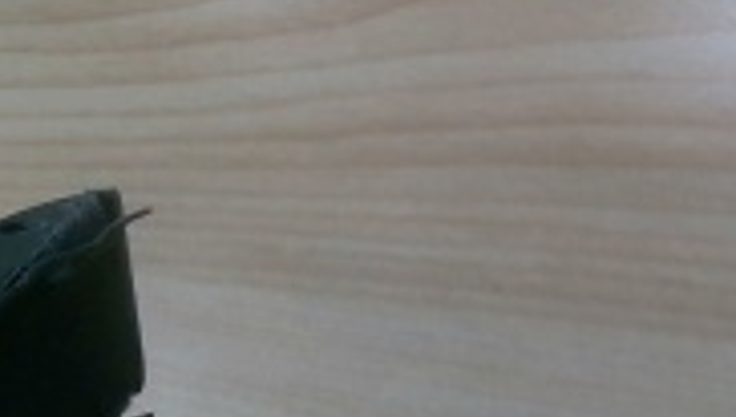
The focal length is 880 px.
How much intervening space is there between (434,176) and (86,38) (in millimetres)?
92

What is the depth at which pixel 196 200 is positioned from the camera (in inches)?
6.41

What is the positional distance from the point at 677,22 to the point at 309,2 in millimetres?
78

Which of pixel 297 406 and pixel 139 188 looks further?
pixel 139 188

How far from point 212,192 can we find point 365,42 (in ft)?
0.14

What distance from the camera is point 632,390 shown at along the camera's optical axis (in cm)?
12.1

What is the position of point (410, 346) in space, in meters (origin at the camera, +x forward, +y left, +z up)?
(0.134, -0.007, -0.021)

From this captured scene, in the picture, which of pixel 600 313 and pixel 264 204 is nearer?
pixel 600 313

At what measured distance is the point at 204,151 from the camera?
170 mm

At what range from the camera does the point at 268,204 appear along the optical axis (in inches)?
6.23

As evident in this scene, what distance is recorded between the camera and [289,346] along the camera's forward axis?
0.14 meters

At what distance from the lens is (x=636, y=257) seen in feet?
0.44

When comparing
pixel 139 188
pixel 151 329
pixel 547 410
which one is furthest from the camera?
pixel 139 188

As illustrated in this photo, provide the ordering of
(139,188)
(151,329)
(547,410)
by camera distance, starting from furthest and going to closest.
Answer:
(139,188) → (151,329) → (547,410)

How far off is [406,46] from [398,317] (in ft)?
0.20

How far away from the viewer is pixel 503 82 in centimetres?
16.4

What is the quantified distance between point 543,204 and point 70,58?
0.362 ft

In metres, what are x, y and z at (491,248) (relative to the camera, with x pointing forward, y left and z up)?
(0.142, -0.020, -0.006)

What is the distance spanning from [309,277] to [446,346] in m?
0.03

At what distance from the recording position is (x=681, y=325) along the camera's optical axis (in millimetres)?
125

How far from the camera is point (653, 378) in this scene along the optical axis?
0.397 ft

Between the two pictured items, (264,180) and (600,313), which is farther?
(264,180)

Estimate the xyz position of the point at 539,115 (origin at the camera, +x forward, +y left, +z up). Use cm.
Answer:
(15.7, -3.1, 1.7)
